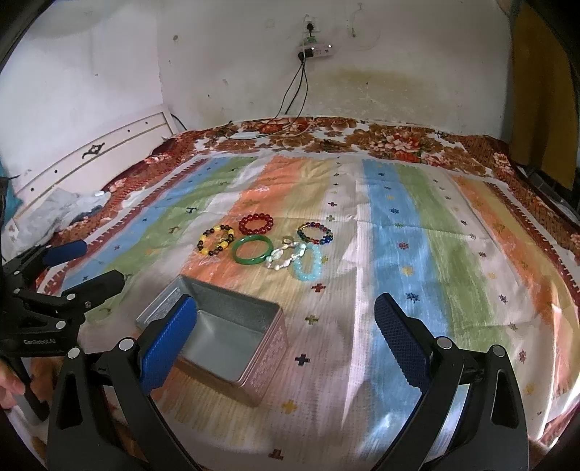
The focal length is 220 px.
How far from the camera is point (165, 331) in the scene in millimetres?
75

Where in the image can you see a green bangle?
(253, 249)

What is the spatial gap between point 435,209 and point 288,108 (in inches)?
35.97

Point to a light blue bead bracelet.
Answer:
[307,266]

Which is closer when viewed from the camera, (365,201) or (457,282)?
(457,282)

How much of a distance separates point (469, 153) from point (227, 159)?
1.077 metres

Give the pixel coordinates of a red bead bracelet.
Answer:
[256,224]

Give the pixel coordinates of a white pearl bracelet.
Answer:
[281, 258]

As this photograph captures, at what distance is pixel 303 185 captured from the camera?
22.85 inches

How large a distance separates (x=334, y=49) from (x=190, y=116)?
3.069ft

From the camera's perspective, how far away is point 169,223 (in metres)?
0.477

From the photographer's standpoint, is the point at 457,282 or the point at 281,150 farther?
the point at 281,150

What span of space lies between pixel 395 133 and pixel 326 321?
37.55 inches

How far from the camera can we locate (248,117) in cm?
111.0

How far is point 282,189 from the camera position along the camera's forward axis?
0.568 m

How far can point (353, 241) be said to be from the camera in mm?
383

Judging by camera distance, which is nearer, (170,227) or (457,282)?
(457,282)

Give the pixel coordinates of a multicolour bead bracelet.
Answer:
(314,233)

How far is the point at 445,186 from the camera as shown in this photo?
0.556 m

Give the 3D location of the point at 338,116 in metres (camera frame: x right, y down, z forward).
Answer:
(0.248, -0.614, 0.997)

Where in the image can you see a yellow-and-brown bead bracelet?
(216, 240)

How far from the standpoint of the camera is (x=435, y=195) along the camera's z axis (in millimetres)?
511

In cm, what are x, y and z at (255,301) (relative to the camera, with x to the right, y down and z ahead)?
(-3.4, 6.4, 21.6)
